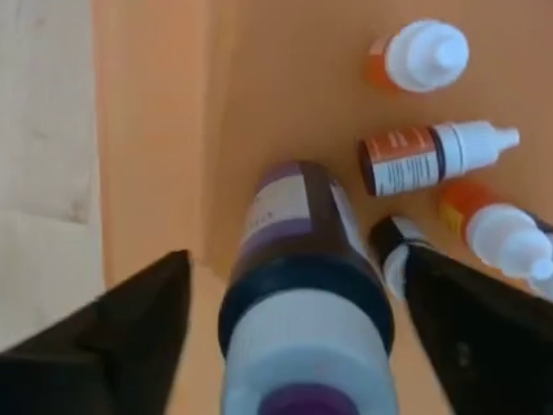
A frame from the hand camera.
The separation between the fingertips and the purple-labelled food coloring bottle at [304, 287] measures 33 millimeters.
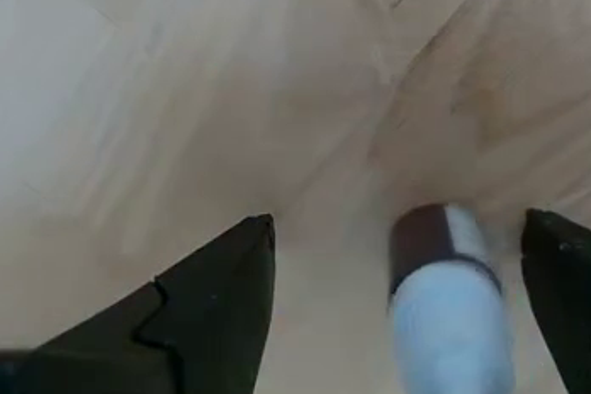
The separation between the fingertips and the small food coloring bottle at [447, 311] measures 31 millimeters.
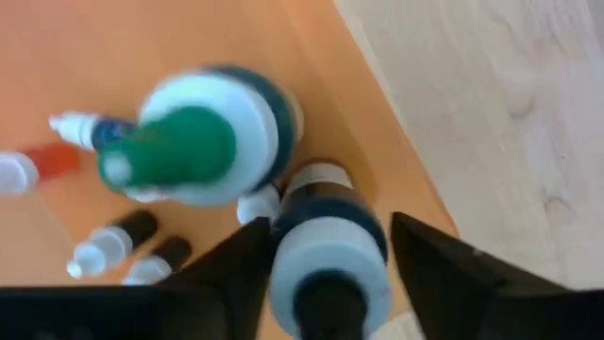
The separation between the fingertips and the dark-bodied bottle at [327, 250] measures 43 millimeters.
